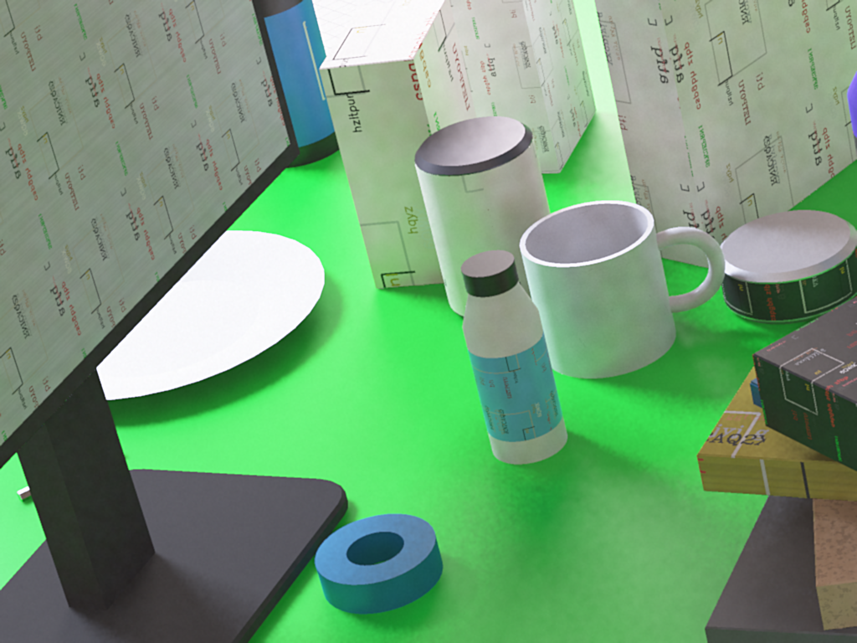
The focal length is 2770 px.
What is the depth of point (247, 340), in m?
1.744
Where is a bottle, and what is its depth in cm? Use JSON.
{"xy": [510, 362], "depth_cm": 152.8}
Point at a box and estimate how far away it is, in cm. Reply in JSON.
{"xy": [388, 119], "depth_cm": 172.3}
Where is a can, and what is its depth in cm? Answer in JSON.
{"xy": [790, 267], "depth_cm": 161.9}
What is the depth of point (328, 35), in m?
4.123
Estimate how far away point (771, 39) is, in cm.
171.1
